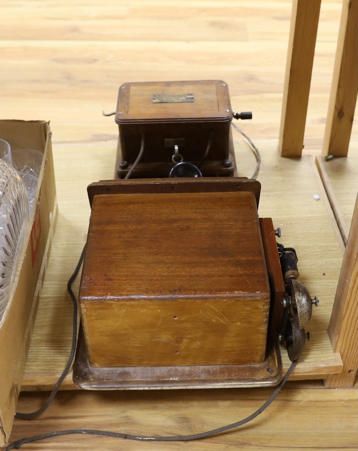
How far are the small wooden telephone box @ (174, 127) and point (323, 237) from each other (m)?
0.31
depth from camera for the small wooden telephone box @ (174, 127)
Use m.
1.47
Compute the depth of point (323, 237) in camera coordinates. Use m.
1.47
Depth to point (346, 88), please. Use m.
1.55
